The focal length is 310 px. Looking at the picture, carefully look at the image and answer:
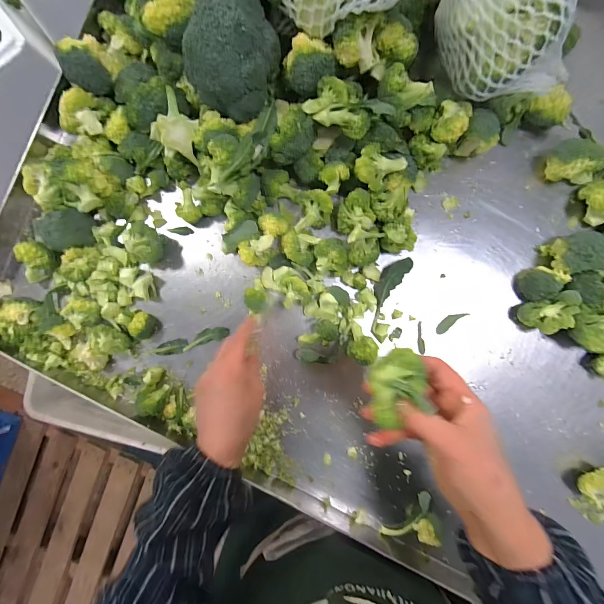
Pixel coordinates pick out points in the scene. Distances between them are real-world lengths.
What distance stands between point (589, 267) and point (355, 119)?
0.32 meters

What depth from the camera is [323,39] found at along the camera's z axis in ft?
1.10

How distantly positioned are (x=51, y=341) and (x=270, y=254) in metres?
0.35

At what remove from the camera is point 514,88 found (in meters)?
0.37

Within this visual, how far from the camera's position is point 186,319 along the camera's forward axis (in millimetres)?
444

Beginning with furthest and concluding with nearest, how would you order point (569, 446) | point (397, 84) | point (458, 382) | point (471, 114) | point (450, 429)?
point (569, 446), point (471, 114), point (397, 84), point (458, 382), point (450, 429)

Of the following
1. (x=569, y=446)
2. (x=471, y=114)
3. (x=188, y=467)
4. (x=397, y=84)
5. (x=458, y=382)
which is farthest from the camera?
(x=569, y=446)

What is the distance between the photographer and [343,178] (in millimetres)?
392

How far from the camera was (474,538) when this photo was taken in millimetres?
259

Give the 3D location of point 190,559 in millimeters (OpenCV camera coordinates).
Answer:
(-99, 227, 273)

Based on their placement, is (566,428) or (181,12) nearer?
(181,12)

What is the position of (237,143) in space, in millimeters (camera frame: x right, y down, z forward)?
(-77, -185, 353)

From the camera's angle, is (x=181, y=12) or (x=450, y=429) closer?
(x=450, y=429)

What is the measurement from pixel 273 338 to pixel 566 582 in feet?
1.11

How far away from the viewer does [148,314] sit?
1.443 ft

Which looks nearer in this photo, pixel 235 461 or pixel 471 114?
pixel 235 461

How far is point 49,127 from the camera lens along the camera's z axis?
0.45 meters

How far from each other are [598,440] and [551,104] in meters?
0.43

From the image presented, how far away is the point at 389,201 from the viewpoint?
40.5 cm

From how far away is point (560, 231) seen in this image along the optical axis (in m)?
0.43

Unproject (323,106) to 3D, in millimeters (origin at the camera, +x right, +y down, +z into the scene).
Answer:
(21, -215, 338)

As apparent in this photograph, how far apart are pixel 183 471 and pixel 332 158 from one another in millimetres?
393

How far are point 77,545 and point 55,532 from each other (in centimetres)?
9.9
